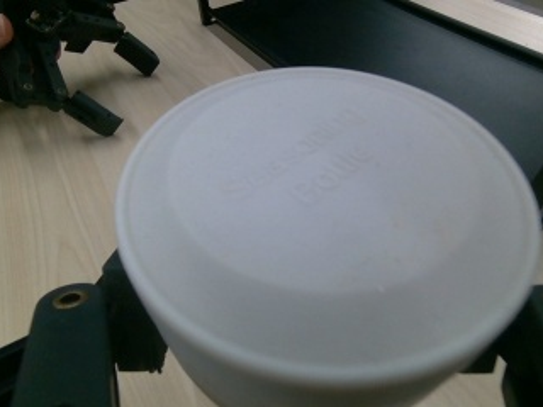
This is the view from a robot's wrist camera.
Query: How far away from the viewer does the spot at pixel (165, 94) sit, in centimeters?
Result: 34.2 centimeters
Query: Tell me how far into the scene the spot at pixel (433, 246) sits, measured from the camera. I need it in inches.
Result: 2.7 inches
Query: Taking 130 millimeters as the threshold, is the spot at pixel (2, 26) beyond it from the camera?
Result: yes
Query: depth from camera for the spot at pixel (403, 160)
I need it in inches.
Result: 3.2 inches
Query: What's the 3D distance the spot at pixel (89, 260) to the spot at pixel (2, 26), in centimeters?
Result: 18.9 centimeters
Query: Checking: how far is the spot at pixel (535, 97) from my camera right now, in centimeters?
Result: 30.4 centimeters
